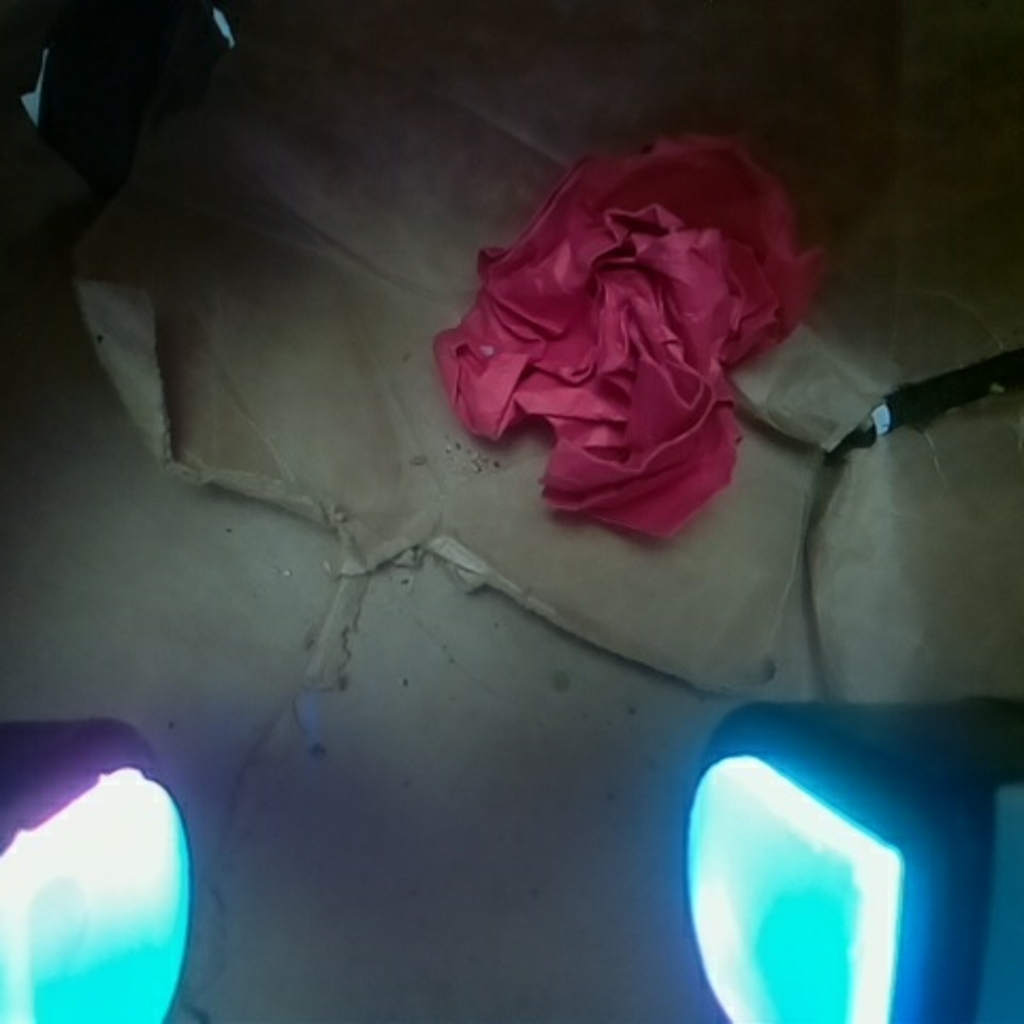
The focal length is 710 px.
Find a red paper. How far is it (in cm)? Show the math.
Pixel: (660, 272)
Edge pixels: (550, 426), (778, 183)
Size in the image = √((778 − 550)² + (426 − 183)²) = 333 px
Real size ≈ 5.4 cm
Distance from the camera = focal length × real size ÷ size in the image = 710 × 5.4 ÷ 333 = 11.5 cm
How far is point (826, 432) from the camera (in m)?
0.139
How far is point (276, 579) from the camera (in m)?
0.129
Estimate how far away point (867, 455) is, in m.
0.140
